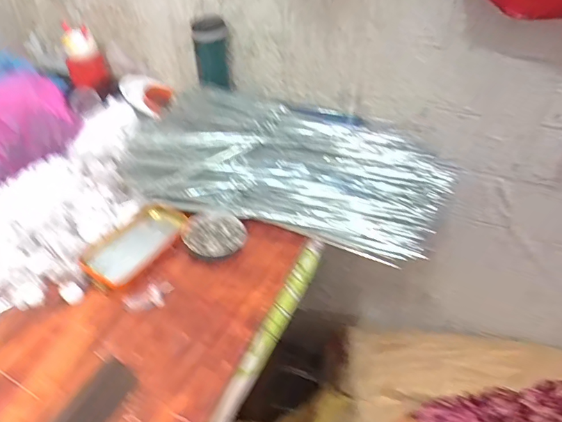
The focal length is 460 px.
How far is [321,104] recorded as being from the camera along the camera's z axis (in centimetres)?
85.9

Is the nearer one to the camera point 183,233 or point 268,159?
point 183,233

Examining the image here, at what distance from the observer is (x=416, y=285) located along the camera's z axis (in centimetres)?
105.8

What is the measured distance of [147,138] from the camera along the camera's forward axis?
2.440ft

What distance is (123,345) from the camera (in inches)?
19.92

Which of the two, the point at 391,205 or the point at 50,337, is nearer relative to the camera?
the point at 50,337

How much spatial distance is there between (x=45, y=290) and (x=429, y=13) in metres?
0.660

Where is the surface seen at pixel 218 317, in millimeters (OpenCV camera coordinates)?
(-73, 123, 535)

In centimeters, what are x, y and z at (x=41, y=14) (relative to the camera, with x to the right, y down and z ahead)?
(-52.7, -43.1, 99.2)

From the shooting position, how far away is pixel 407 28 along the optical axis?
731 millimetres

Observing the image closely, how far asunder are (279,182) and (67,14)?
0.650 m

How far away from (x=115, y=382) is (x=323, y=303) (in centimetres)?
80.7

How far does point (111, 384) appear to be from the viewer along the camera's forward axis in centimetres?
45.1

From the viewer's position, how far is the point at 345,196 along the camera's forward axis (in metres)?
0.664

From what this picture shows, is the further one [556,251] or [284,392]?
[284,392]

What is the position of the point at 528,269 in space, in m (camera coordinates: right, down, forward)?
(0.460, 0.108, 0.890)

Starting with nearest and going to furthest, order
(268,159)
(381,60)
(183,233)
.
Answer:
(183,233), (268,159), (381,60)

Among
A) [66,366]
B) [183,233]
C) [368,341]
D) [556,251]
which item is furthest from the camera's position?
[368,341]

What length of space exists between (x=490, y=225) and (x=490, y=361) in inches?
10.23

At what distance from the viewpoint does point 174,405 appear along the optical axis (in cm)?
44.9

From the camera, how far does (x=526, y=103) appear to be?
2.375 ft

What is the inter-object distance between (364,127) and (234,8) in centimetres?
31.0

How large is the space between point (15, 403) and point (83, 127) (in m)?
0.489
